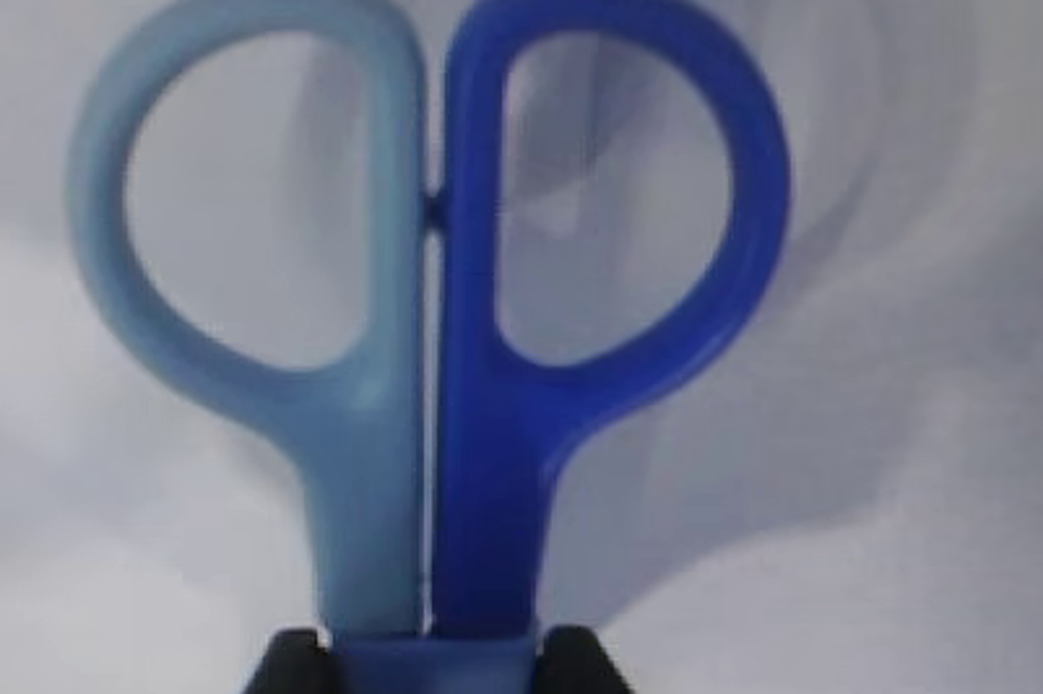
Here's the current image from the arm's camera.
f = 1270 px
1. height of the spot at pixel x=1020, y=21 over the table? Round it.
~0 cm
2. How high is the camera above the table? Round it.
~11 cm
